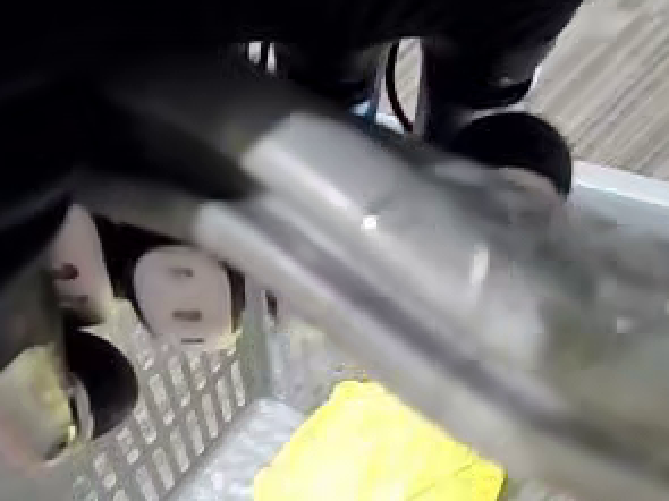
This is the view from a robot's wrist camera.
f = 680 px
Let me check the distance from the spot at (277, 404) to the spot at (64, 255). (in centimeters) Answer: Looks like 31.0 cm.
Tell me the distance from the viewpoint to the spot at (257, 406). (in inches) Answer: That's 14.8 in.
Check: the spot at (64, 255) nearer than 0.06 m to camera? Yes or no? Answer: No
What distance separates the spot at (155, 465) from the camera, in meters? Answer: That's 0.320 m.
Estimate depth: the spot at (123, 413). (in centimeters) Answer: Close to 11.0 cm.
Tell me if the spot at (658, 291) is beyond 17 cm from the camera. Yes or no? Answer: No
